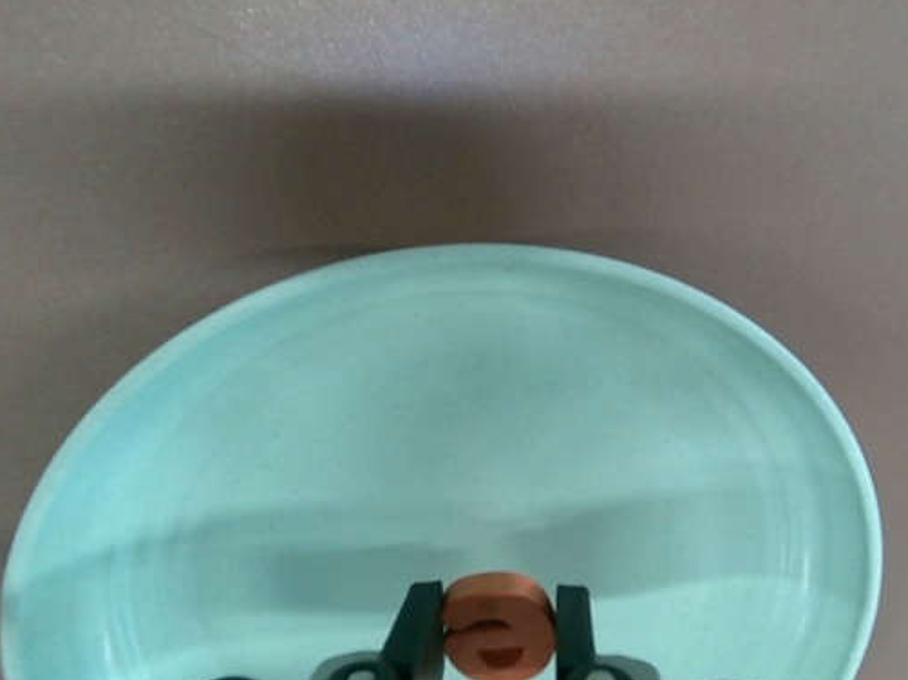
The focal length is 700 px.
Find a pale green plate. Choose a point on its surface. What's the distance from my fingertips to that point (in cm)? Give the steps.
Where the fingertips would meet: at (502, 628), depth ≈ 16.4 cm
Pale green plate: at (389, 420), depth ≈ 15.9 cm
Ahead = object depth - fingertip depth = 15.9 - 16.4 = -0.5 cm
Right of the fingertips ≈ -2.5 cm
Down from the fingertips ≈ -4.9 cm
Total distance = √(ahead² + right² + down²) = √((-0.5)² + (-2.5)² + (-4.9)²) = 5.5 cm
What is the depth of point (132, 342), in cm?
14.9
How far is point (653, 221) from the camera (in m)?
0.155
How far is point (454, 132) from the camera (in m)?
0.143
